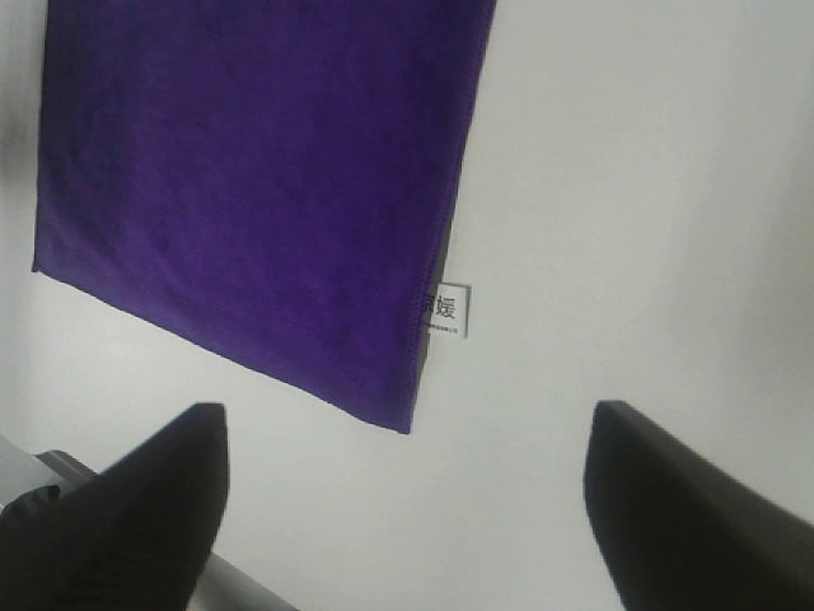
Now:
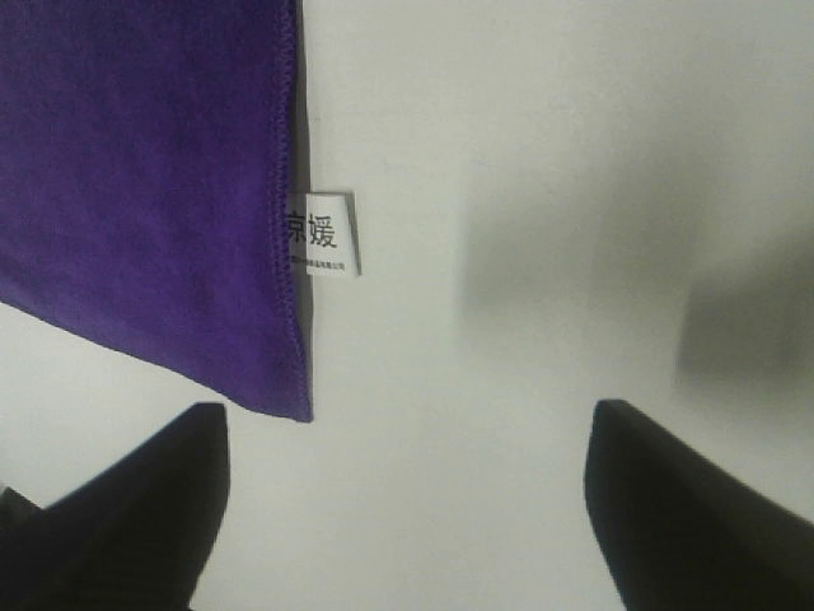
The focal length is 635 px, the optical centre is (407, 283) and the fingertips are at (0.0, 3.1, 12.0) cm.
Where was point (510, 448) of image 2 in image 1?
[548, 458]
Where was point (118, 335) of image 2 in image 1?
[264, 360]
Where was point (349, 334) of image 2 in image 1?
[450, 375]
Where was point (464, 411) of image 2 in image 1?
[521, 432]
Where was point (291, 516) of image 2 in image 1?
[375, 503]
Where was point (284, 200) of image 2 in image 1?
[427, 285]
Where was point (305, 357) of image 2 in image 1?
[415, 388]
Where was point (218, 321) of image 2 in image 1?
[353, 357]
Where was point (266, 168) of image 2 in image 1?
[418, 265]
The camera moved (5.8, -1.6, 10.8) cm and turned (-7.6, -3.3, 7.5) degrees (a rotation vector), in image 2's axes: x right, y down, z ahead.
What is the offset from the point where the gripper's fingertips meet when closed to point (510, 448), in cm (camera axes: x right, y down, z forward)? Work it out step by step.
Same point in image 1: (548, 458)
Lens distortion: small
With the camera's turn undone = (548, 458) rotated by (7.6, 3.3, -7.5) degrees = (599, 350)
Parallax in y = 350 − 448 = -98 px
Pixels from centre = 350 − 283 = 67 px
Depth = (focal length × move down − pixels from centre × move ahead) / parallax = (635 × (-1.6) − 67 × 10.8) / (-98) = (-1016 − 723.6) / (-98) = -1739.6 / (-98) = 17.8 cm
Right of the camera = (x − centre x) × depth / focal length = (510 − 407) × 17.8 / 635 = 2.9 cm
Down from the camera = (y − centre y) × depth / focal length = (448 − 283) × 17.8 / 635 = 4.6 cm
From the fingertips = (right, down, depth) − fingertips = (2.9, 4.6, 17.8) − (0.0, 3.1, 12.0) = (2.9, 1.5, 5.8) cm
Between the fingers? no
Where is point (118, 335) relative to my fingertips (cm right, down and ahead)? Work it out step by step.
Same point in image 1: (264, 360)
Lens distortion: small
With the camera's turn undone = (264, 360) rotated by (7.6, 3.3, -7.5) degrees = (309, 290)
Parallax in x = 309 − 118 = 191 px
Pixels from centre = 309 − 407 = -98 px
Depth = (focal length × move right − pixels from centre × move ahead) / parallax = (635 × 5.8 − (-98) × 10.8) / 191 = (3683 − (-1058.4)) / 191 = 4741.4 / 191 = 24.8 cm
Right of the camera = (x − centre x) × depth / focal length = (118 − 407) × 24.8 / 635 = -11.3 cm
Down from the camera = (y − centre y) × depth / focal length = (335 − 283) × 24.8 / 635 = 2.0 cm
From the fingertips = (right, down, depth) − fingertips = (-11.3, 2.0, 24.8) − (0.0, 3.1, 12.0) = (-11.3, -1.1, 12.8) cm
Between the fingers? no
